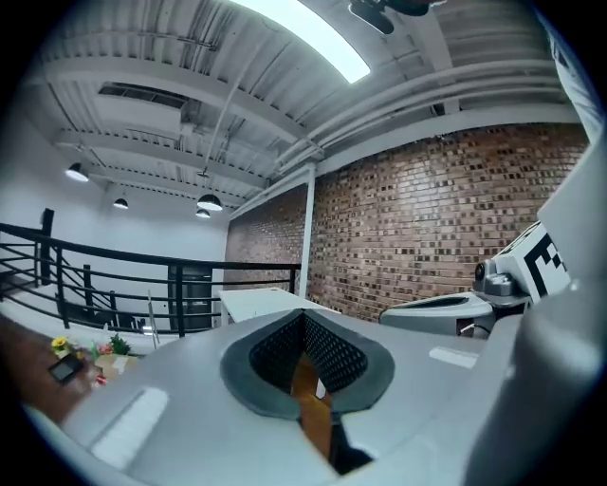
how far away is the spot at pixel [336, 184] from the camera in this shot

190 cm

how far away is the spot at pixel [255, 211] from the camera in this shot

389 cm

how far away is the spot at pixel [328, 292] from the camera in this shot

178 cm

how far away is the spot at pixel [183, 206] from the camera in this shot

422 cm

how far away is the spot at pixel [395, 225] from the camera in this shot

129 cm

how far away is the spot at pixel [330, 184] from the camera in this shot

198 cm

